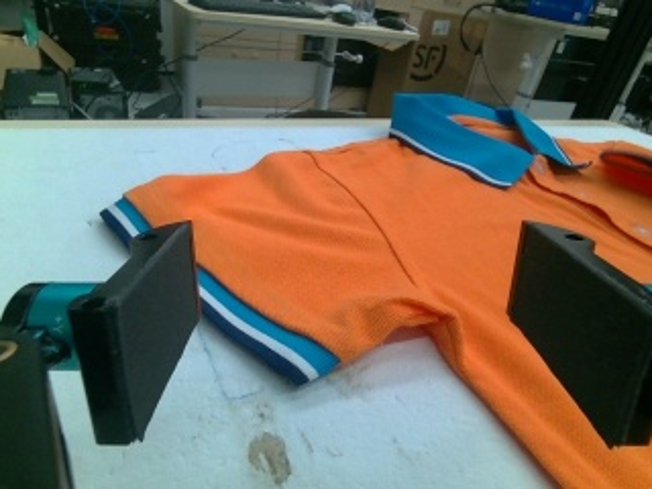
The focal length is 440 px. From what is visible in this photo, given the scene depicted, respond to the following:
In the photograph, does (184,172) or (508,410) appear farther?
(184,172)

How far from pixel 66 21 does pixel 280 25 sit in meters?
1.521

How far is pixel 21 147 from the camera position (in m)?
0.275

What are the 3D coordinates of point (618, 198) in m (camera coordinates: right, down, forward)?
(0.241, -0.038, 0.368)

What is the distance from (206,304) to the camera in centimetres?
17.8

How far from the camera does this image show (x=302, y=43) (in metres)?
2.334

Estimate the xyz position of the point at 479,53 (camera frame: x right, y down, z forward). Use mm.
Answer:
(916, -1138, 2647)

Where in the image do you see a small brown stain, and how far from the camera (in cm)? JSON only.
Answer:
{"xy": [269, 457], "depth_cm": 13.5}

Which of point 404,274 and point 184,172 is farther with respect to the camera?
point 184,172

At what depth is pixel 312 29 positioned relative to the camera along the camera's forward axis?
4.712 feet

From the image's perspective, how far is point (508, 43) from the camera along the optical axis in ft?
8.103

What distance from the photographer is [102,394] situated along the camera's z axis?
6.8cm

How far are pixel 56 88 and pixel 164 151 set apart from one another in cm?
130.9

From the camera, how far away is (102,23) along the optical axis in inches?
91.07

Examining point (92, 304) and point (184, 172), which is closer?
point (92, 304)

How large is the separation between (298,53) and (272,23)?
101.3cm

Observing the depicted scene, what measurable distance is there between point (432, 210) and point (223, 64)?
1.714m

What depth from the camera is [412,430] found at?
0.498 ft
